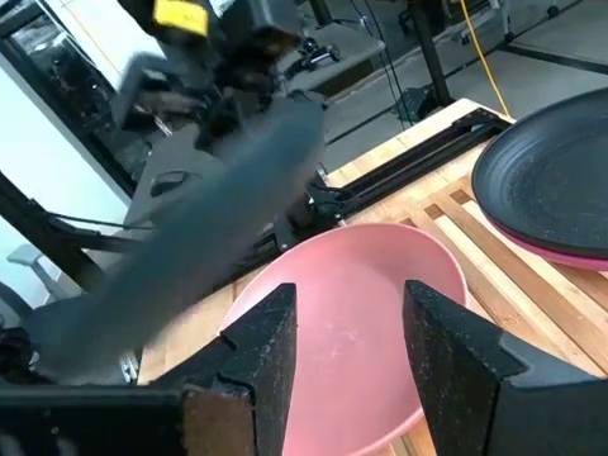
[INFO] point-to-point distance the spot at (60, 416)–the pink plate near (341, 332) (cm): 29.3
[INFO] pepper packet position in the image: not in this picture
